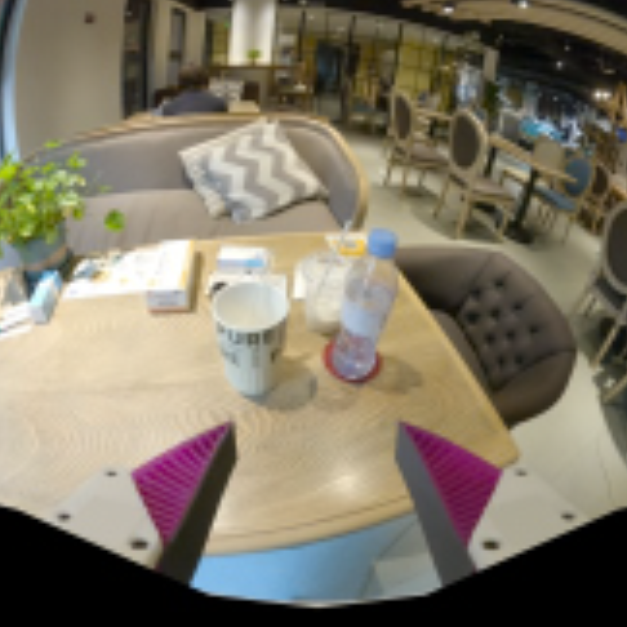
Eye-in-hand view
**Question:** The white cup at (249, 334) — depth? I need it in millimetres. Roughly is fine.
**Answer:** Roughly 359 mm.

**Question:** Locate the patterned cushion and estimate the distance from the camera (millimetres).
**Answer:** (253, 168), 1259 mm

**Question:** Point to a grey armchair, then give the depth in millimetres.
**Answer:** (505, 327), 847 mm

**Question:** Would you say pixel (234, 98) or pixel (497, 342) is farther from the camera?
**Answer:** Probably pixel (234, 98).

